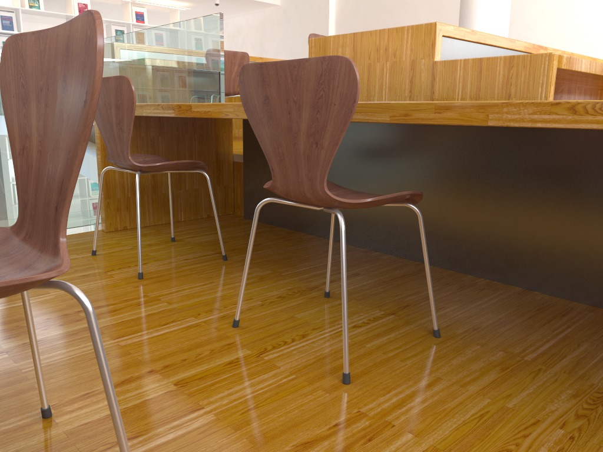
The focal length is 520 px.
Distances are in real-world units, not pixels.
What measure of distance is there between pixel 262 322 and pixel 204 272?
1.74 ft

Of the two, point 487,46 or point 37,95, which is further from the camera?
point 487,46

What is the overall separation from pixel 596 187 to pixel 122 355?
1.42 metres

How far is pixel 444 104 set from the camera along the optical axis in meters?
1.11

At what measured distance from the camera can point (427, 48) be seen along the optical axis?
219 centimetres

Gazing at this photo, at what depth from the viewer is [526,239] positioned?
175cm

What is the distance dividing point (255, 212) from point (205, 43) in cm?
201

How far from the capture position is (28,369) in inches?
46.8

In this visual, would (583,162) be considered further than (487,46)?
No

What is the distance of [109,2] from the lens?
8.27m

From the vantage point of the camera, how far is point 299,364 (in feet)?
4.03

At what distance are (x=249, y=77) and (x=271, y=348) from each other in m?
0.67

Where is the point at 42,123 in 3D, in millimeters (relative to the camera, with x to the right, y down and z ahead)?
(-370, -147, 746)

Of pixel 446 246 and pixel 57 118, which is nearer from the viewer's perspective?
pixel 57 118

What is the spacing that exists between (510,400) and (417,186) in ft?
3.57

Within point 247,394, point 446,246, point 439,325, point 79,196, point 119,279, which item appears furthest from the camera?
point 79,196

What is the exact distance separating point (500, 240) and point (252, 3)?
7896 mm

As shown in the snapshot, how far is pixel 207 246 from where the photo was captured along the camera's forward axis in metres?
2.29

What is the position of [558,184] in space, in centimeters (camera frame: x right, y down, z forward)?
(81, -13, 166)

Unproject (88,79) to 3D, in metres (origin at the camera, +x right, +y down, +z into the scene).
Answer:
(-0.24, -0.17, 0.59)

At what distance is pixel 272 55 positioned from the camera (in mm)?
9052

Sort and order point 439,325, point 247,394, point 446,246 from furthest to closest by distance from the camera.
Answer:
point 446,246, point 439,325, point 247,394

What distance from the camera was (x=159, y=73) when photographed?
2666 mm
